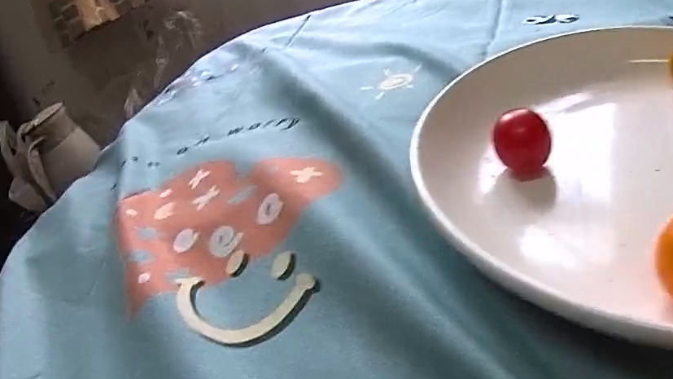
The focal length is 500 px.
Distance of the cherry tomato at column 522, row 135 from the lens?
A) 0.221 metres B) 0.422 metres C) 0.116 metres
A
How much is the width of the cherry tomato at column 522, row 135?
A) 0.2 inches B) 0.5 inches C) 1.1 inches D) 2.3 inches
C
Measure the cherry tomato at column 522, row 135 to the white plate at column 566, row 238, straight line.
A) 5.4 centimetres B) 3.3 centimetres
A
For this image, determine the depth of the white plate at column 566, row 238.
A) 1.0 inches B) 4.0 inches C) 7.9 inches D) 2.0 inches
C
